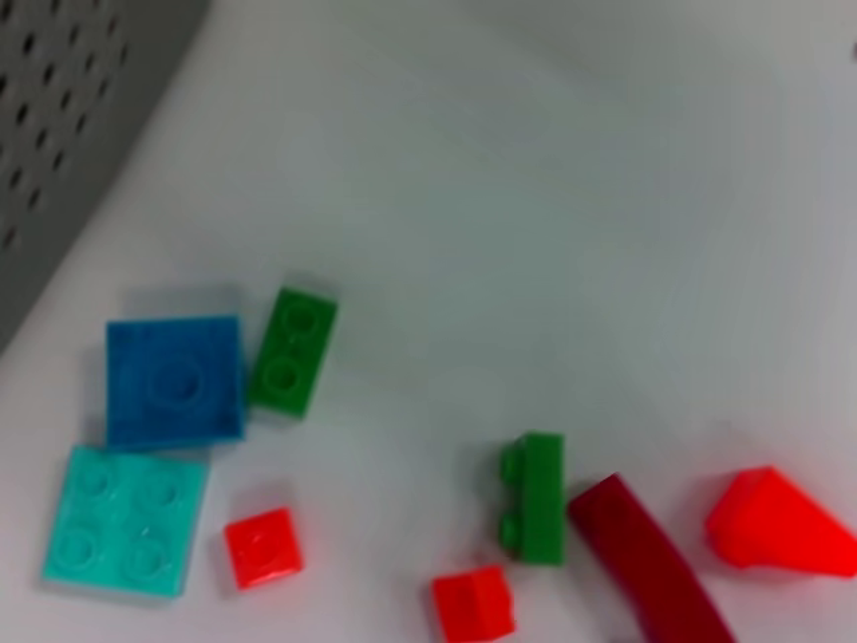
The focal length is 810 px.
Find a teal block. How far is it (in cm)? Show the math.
Location: (125, 520)
Edge pixels: (112, 591), (136, 454)
Size in pixels = sqrt((136 - 112)^2 + (591 - 454)^2) = 139 px
Actual size ≈ 3.1 cm
Distance = focal length * actual size / size in pixels = 810 * 3.1 / 139 = 18.1 cm
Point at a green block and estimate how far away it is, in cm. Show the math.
Location: (292, 351)
Edge pixels: (272, 411), (311, 293)
Size in pixels = sqrt((311 - 272)^2 + (411 - 293)^2) = 124 px
Actual size ≈ 3.2 cm
Distance = focal length * actual size / size in pixels = 810 * 3.2 / 124 = 20.9 cm
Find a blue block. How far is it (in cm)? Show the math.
Location: (176, 379)
Edge pixels: (106, 386), (244, 380)
Size in pixels = sqrt((244 - 106)^2 + (386 - 380)^2) = 138 px
Actual size ≈ 3.3 cm
Distance = focal length * actual size / size in pixels = 810 * 3.3 / 138 = 19.4 cm
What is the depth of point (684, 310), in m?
0.22
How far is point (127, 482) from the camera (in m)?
0.19
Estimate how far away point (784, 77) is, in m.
0.24
